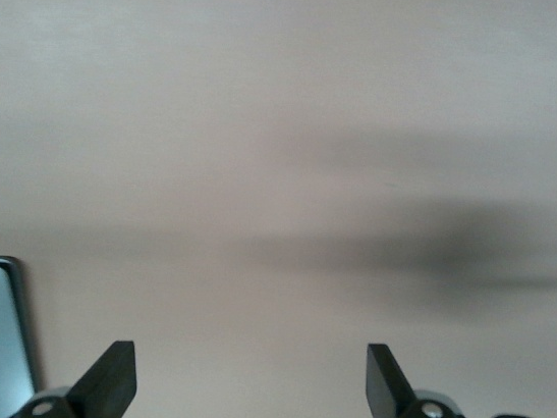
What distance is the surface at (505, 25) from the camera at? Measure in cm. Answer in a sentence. The estimated depth of the surface at (505, 25) from the camera is 30.3 cm.
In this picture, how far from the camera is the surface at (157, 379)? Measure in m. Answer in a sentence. The surface at (157, 379) sits 0.395 m from the camera.
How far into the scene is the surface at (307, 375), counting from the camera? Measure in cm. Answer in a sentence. Along the camera's viewing axis, the surface at (307, 375) is 39.8 cm out.
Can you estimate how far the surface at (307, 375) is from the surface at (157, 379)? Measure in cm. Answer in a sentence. The vector from the surface at (157, 379) to the surface at (307, 375) has a length of 15.1 cm.
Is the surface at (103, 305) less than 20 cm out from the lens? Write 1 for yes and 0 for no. 0
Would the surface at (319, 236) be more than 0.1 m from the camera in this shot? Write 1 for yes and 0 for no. 1
